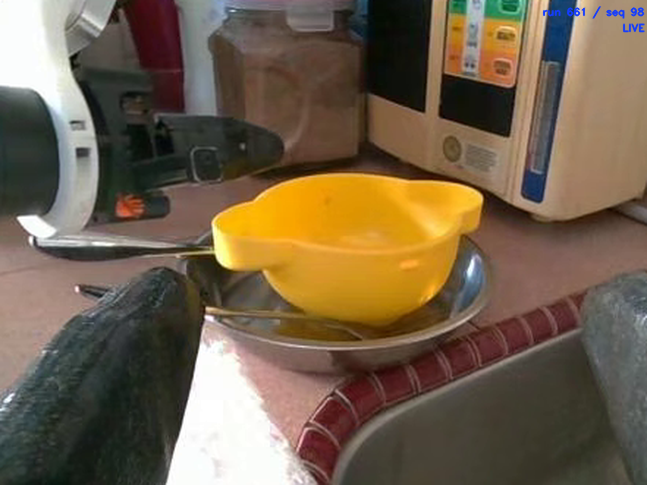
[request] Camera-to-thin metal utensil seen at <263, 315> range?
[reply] approximately 277 mm
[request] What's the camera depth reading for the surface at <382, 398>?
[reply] approximately 273 mm
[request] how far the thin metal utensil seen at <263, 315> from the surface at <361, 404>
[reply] approximately 62 mm
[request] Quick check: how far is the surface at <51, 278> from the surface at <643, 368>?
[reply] approximately 355 mm
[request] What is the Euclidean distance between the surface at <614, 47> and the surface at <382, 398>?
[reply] approximately 256 mm
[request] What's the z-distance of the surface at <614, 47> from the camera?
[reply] approximately 350 mm
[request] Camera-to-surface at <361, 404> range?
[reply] approximately 267 mm
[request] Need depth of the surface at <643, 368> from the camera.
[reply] approximately 76 mm
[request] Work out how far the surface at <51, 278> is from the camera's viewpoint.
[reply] approximately 364 mm
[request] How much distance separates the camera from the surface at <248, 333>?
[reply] approximately 268 mm
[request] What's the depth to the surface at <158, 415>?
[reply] approximately 77 mm
